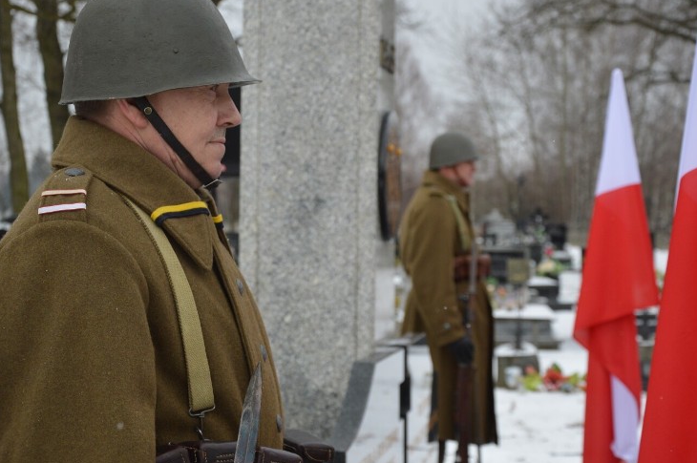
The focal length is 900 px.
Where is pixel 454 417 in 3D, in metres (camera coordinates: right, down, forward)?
(0.67, 1.18, 5.73)

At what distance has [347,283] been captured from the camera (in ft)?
15.7

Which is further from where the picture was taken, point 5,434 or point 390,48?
point 390,48

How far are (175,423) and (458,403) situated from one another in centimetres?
406

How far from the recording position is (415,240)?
5708mm

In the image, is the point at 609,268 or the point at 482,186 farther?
the point at 482,186

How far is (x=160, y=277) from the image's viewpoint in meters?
1.75

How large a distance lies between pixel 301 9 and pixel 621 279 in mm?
2192

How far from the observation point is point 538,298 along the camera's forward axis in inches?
596

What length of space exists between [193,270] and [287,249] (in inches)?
115

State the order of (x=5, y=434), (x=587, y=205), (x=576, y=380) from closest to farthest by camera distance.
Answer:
(x=5, y=434) < (x=576, y=380) < (x=587, y=205)

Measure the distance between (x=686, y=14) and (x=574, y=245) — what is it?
54.1ft

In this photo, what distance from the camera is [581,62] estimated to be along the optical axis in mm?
35027

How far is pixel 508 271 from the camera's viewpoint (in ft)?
40.5

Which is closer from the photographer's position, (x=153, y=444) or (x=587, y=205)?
(x=153, y=444)

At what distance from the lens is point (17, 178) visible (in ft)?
47.6

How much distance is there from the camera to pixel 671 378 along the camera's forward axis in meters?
2.39

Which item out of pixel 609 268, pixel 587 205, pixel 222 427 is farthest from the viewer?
pixel 587 205

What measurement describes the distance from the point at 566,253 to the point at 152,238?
22410 millimetres

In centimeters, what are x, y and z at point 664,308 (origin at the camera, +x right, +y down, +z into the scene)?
(85, 21, 244)

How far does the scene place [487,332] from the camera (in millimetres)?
6040

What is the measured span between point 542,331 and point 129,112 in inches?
402

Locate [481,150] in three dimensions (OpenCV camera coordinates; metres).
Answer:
(5.62, -3.43, 38.09)
